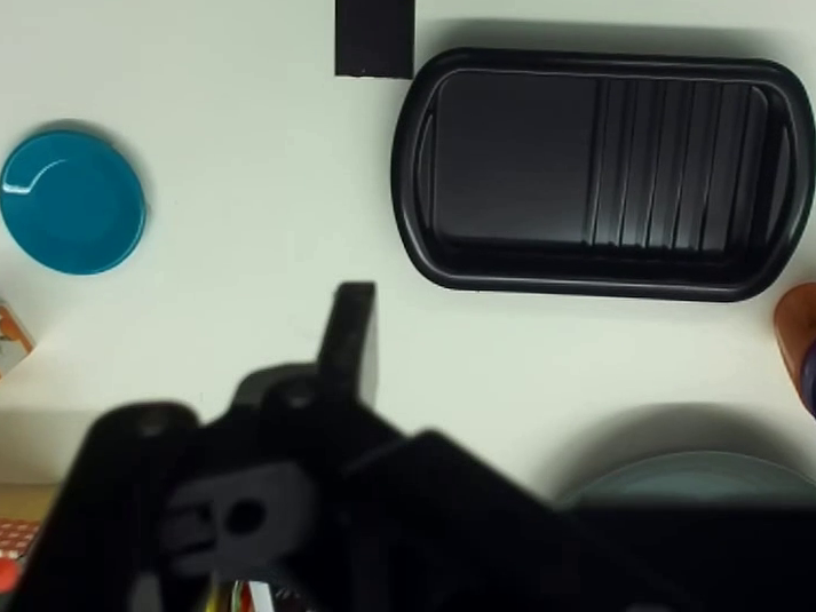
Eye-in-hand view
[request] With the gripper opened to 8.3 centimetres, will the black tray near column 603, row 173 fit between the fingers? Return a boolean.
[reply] false
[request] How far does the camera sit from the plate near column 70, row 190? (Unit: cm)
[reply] 56.2 centimetres
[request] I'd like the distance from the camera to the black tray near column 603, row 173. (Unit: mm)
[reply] 538 millimetres
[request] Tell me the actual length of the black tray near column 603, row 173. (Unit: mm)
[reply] 255 millimetres
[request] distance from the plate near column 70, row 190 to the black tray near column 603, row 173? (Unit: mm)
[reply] 353 millimetres
